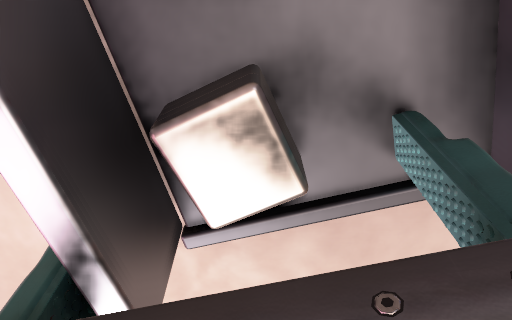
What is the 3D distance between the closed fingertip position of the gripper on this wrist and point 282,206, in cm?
2.3

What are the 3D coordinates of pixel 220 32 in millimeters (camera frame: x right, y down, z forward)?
(-12, -45, 128)

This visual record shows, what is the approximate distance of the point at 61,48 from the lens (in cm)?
10.2

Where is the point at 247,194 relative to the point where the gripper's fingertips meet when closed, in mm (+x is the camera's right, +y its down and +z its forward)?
(-4, 9, -26)

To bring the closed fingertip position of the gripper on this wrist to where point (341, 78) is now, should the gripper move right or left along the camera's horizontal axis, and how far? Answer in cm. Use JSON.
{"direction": "right", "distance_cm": 3.1}

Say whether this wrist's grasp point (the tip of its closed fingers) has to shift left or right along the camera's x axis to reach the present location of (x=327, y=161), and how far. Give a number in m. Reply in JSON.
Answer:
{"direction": "right", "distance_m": 0.029}

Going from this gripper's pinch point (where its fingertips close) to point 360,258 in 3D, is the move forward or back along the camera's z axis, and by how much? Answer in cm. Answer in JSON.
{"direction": "forward", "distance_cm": 5.5}

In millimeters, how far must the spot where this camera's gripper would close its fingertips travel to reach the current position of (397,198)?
60

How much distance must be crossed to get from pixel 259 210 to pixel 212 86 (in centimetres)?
4.7

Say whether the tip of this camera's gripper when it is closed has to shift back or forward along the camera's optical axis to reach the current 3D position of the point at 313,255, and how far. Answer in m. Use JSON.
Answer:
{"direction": "forward", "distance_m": 0.053}

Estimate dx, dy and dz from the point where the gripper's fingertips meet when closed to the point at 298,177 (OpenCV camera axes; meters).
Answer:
(0.013, 0.003, -0.029)

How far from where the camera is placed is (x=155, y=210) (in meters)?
0.14

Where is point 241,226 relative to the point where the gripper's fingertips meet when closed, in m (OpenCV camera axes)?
(-0.008, 0.026, 0.008)

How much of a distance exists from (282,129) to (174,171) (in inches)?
1.53

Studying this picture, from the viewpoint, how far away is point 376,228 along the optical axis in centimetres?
19.7

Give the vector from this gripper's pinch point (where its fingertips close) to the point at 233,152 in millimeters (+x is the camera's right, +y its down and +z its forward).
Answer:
(-9, -6, -34)

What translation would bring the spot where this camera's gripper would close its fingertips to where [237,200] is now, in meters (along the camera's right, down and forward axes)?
(-0.008, 0.011, -0.025)

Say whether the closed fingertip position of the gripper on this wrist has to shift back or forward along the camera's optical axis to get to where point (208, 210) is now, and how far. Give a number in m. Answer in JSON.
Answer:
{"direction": "back", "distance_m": 0.023}

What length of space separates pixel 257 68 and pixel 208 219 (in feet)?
0.18

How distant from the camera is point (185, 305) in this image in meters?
0.07
